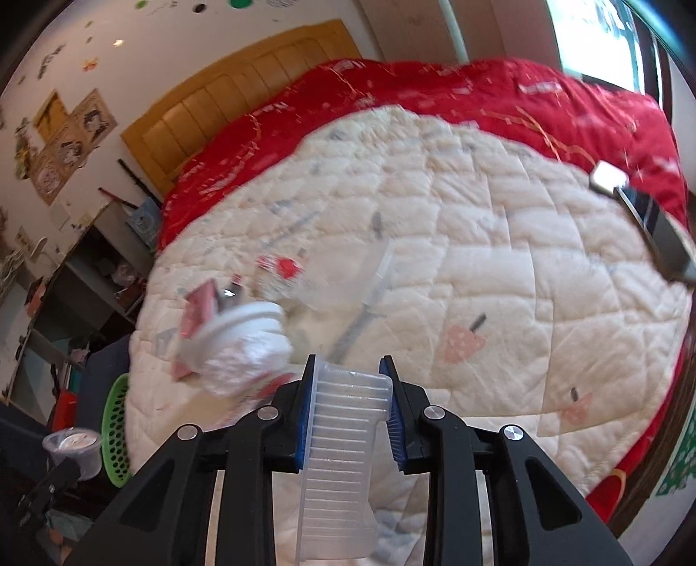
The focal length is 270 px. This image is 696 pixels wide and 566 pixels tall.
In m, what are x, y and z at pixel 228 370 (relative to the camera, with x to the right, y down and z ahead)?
(-0.078, 0.048, 0.159)

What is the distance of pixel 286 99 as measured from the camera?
1226 mm

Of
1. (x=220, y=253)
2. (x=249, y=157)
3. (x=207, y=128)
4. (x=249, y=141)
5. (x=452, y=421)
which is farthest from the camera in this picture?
(x=207, y=128)

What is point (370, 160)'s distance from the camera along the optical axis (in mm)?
437

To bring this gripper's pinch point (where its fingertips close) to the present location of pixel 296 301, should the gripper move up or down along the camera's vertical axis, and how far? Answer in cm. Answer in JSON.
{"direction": "up", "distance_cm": 3.2}

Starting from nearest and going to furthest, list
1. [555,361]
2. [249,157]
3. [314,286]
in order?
[555,361] < [314,286] < [249,157]

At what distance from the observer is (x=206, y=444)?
0.066m

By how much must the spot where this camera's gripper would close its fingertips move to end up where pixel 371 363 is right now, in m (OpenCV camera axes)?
(0.015, 0.008, 0.047)

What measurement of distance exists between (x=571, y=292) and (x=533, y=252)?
0.051 metres

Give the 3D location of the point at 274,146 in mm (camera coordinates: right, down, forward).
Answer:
(-243, -501, 776)

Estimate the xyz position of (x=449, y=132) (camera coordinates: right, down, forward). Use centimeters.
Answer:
(19.5, -31.4, 41.6)

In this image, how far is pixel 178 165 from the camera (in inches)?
52.67

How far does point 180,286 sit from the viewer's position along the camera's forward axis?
1.231 ft

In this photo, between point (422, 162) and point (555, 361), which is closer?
point (555, 361)

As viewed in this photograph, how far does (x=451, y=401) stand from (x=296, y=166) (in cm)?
52.6

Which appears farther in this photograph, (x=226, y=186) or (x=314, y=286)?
(x=226, y=186)

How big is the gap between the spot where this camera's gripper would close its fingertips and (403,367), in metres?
0.049

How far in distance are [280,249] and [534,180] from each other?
1.136ft

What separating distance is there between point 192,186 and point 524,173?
1096mm

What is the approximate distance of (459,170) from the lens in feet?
1.042

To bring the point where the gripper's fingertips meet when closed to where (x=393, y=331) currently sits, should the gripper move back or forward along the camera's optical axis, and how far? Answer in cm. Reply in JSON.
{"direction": "forward", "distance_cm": 5.2}

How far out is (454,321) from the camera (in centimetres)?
16.4

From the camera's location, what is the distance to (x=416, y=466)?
65mm

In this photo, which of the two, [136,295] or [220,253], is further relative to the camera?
[136,295]

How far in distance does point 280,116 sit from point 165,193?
940 mm

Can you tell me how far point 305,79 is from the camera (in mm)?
1255

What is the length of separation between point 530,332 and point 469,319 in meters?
0.044
